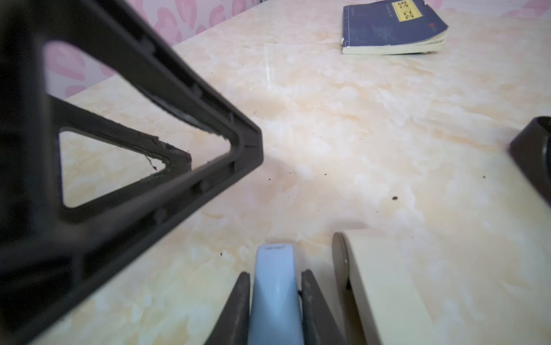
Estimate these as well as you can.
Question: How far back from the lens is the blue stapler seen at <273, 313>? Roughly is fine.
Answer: 8 cm

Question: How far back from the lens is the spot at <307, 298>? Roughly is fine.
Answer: 7 cm

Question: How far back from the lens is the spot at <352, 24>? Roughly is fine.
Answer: 33 cm

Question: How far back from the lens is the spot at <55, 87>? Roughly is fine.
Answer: 32 cm

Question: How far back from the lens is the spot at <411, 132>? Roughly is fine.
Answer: 18 cm

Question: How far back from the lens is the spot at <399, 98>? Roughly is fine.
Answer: 22 cm

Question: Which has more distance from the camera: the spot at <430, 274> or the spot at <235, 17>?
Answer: the spot at <235, 17>

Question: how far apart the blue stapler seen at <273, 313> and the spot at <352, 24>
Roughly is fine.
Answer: 40 cm

